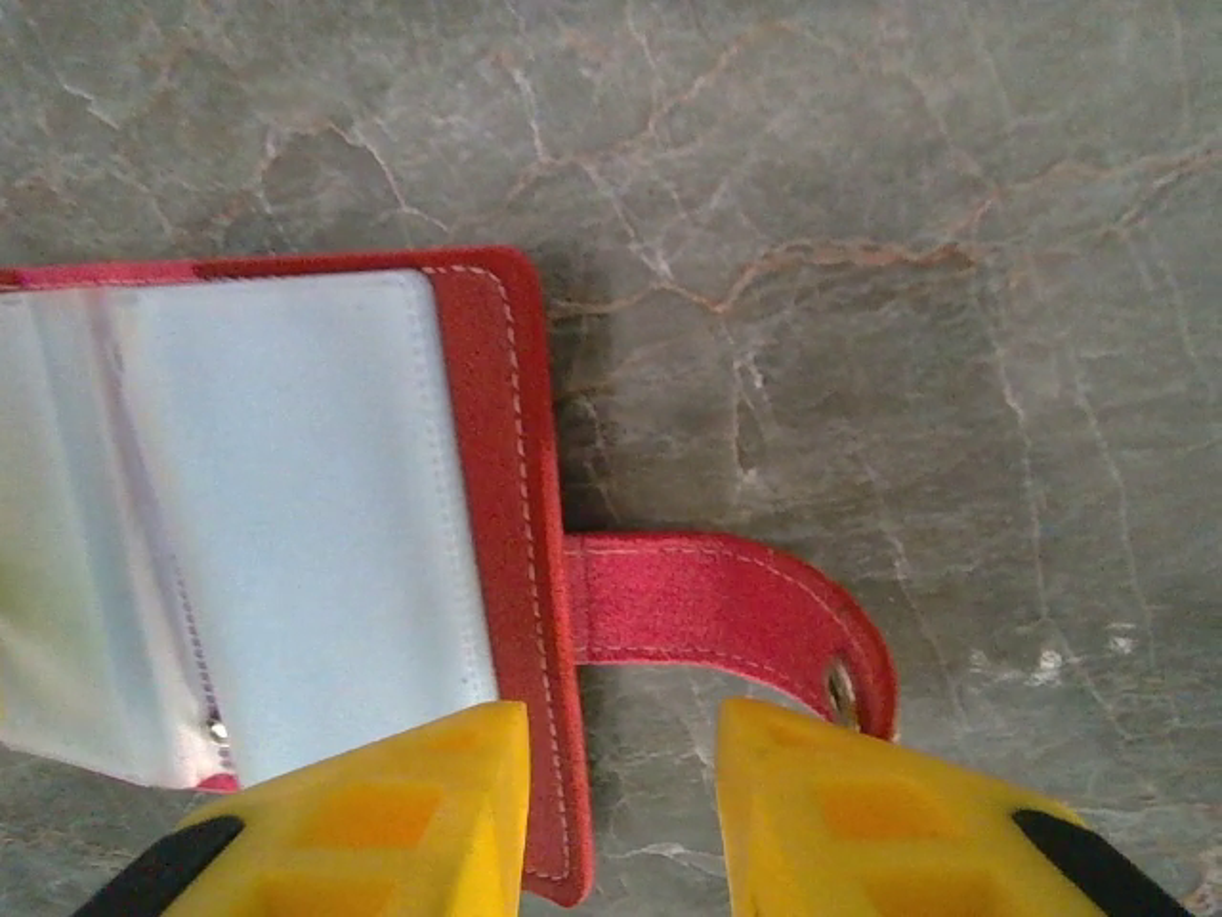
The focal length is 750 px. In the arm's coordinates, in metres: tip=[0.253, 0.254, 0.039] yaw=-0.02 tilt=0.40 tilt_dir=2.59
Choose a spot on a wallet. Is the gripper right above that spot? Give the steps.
Wallet: pixel (291, 549)
Spot straight below the gripper: (666, 657)
Error right in the picture ≈ -0.053 m
Error up in the picture ≈ 0.016 m
Picture right, in the arm's axes = (cos(yaw), sin(yaw)) = (cos(-0.02), sin(-0.02)) = (1.000, -0.020)
Picture up, in the arm's axes = (-sin(yaw), cos(yaw)) = (0.020, 1.000)
Move = error right · picture right + error up · picture up = -0.053 · (1.000, -0.020) + 0.016 · (0.020, 1.000) = (-0.053, 0.017) m
New position = tip + move = (0.253, 0.254) + (-0.053, 0.017) = (0.200, 0.271) m
Distance to move = √((-0.053)² + 0.017²) = 0.056 m
Lined up (within 0.02 m)? 0.056 ≥ 0.02, so no
